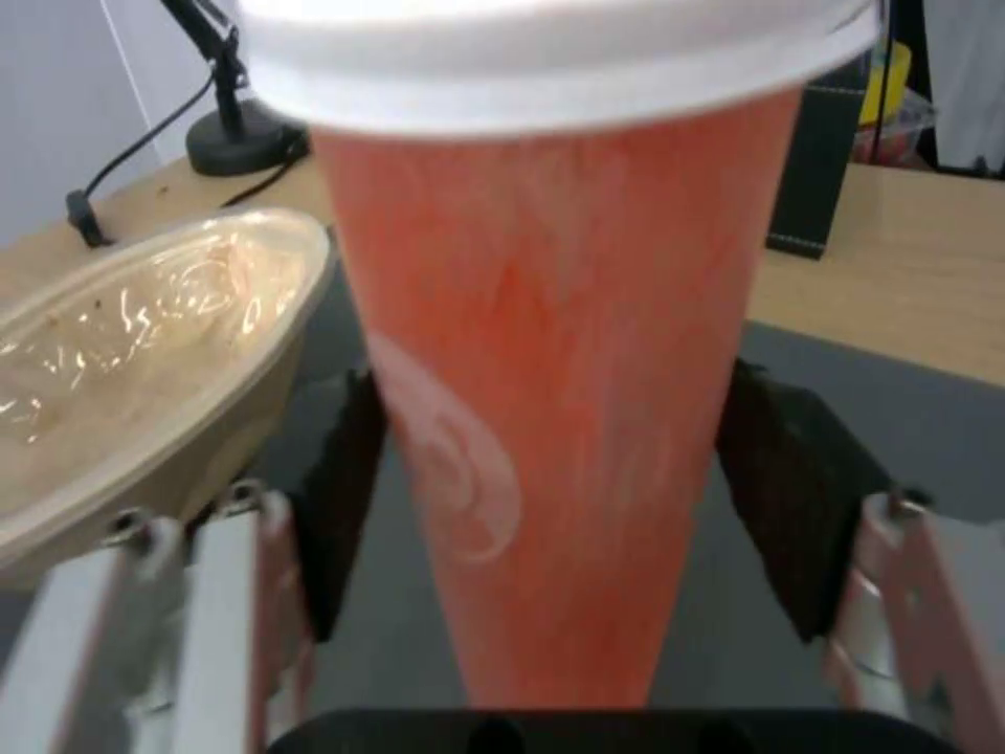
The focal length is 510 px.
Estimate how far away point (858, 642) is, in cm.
8.3
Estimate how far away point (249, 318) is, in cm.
26.3
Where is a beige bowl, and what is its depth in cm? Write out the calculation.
Location: (148, 368)
Edge pixels: (100, 261), (203, 502)
Size in pixels = √((203 - 100)² + (502 - 261)²) = 262 px
Actual size ≈ 12.5 cm
Distance from the camera = focal length × actual size / size in pixels = 510 × 12.5 / 262 = 24.3 cm
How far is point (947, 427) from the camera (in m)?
0.216
